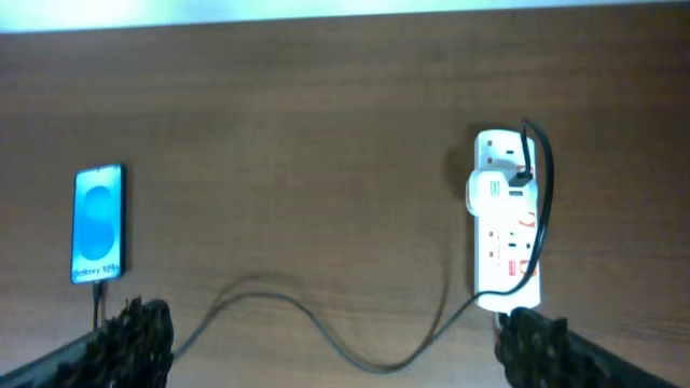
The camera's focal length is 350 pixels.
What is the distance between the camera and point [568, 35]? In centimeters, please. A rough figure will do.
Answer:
about 46 cm
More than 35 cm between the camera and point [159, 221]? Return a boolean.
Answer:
true
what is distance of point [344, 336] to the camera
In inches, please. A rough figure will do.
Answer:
about 16 in
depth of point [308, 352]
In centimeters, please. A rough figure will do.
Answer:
about 41 cm
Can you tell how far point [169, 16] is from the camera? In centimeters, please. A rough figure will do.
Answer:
about 54 cm
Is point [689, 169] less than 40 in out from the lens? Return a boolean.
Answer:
true
